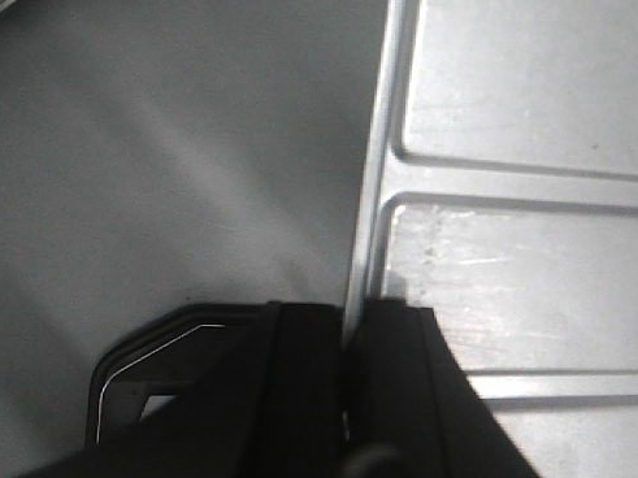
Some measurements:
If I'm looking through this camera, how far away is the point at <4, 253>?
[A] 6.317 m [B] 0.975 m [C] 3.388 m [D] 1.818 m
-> [B]
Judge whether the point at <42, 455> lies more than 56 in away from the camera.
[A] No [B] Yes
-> [A]
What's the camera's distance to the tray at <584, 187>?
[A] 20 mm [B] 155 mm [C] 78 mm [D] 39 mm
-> [B]
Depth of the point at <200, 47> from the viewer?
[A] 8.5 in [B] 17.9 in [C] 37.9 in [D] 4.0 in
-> [C]
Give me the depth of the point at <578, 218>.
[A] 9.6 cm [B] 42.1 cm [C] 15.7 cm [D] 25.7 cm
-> [C]
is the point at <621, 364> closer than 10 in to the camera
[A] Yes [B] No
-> [A]
